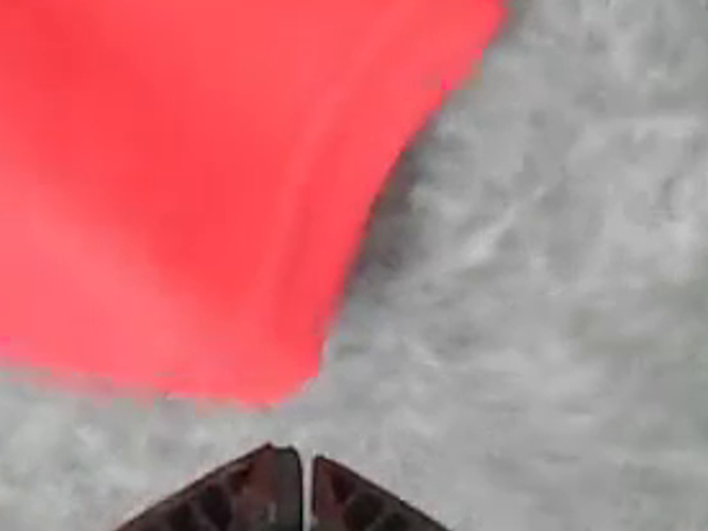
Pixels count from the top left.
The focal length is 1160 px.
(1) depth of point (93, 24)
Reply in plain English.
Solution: Point (93, 24) sits 19 centimetres from the camera.
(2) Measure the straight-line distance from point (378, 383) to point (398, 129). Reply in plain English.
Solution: As the crow flies, point (378, 383) to point (398, 129) is 6 centimetres.
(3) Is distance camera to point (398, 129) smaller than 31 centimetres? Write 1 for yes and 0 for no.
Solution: 1
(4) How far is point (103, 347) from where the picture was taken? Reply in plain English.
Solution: Point (103, 347) is at a depth of 19 centimetres.
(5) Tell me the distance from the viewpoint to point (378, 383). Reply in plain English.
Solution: In this image, the depth of point (378, 383) is roughly 22 centimetres.
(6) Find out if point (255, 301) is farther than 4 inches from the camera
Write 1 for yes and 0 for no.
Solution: 1
